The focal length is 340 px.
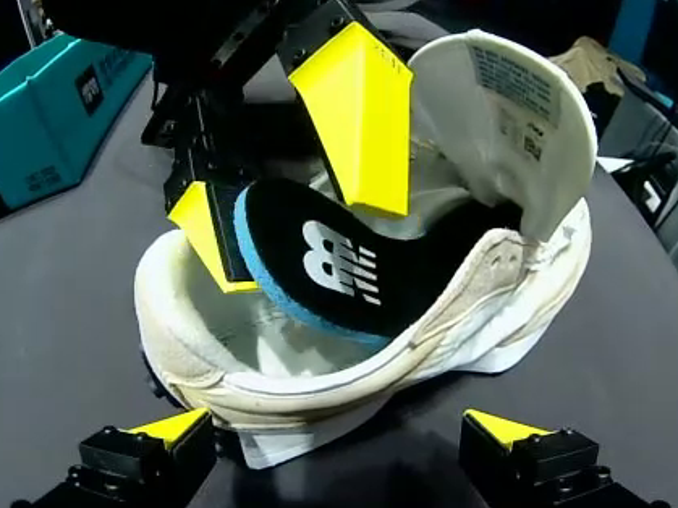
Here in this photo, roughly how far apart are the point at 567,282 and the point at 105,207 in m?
0.374

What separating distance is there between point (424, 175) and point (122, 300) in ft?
0.711

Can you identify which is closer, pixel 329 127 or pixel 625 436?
pixel 329 127

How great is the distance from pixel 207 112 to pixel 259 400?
0.098 metres

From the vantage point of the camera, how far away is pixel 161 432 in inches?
2.88

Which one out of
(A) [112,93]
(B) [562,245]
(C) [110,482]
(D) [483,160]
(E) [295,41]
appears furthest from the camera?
(A) [112,93]

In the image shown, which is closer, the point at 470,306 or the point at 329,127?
the point at 329,127

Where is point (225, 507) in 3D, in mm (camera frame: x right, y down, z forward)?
(-62, 131, 137)

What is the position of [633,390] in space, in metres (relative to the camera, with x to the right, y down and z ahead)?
(0.219, 0.094, 0.168)

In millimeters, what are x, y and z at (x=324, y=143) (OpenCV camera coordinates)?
(-3, -23, 68)

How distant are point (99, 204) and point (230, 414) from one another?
0.284m

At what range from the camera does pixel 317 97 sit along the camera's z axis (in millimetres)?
68

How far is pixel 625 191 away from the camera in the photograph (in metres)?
0.586

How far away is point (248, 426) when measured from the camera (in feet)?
0.354

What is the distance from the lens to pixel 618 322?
0.203 metres

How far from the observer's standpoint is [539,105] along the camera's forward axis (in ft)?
0.279

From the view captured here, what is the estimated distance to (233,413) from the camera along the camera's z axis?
100 millimetres

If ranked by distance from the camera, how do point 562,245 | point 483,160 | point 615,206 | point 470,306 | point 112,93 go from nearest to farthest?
point 470,306
point 483,160
point 562,245
point 615,206
point 112,93

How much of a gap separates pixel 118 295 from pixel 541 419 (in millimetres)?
300

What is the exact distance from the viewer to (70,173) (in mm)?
282

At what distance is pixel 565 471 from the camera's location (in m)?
0.053

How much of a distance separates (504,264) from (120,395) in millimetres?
222

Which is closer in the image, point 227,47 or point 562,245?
point 227,47
